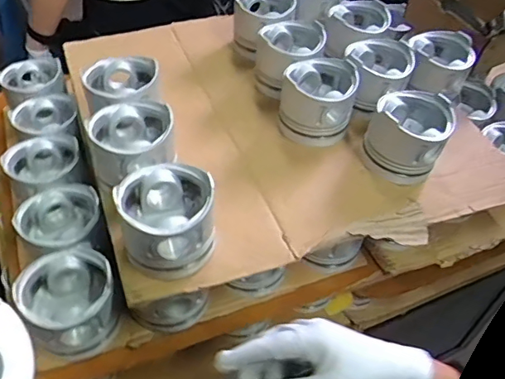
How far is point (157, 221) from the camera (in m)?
0.515
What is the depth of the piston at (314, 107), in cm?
72.6
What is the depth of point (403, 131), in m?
0.644
